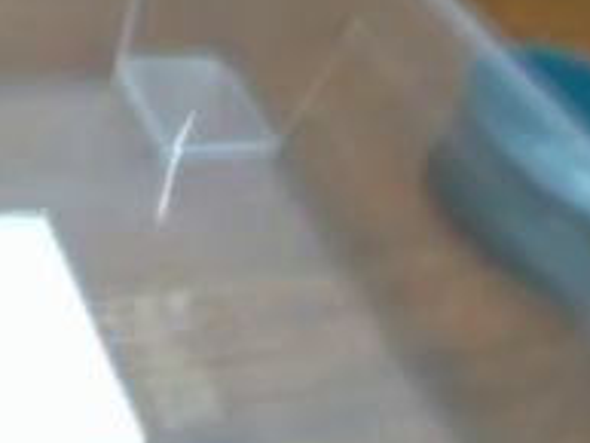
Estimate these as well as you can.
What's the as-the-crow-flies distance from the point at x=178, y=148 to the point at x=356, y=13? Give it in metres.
0.113

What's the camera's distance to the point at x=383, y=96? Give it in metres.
0.481

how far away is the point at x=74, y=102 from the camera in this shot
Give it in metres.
0.505

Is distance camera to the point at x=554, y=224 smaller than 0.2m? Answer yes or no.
No.

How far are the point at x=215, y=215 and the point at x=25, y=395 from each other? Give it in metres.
0.145

